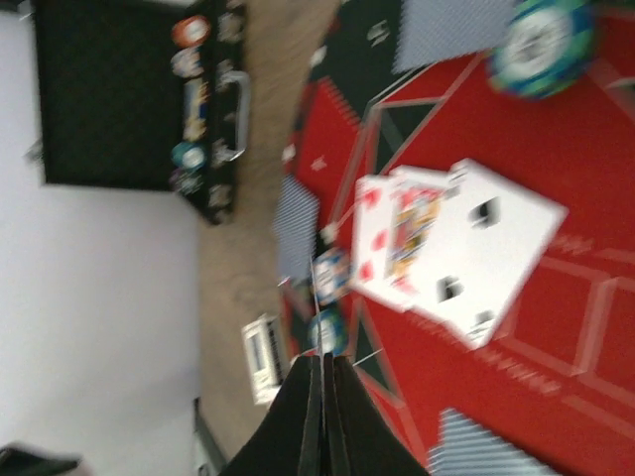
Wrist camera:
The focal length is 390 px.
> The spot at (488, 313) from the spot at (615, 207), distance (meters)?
about 0.077 meters
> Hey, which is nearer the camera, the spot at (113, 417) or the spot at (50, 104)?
the spot at (50, 104)
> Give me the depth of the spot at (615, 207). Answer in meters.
about 0.153 meters
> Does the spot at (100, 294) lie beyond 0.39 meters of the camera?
yes
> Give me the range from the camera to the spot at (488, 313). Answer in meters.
about 0.202 meters
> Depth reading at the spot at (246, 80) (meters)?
about 0.463 meters
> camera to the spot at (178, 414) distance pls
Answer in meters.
about 0.817 meters
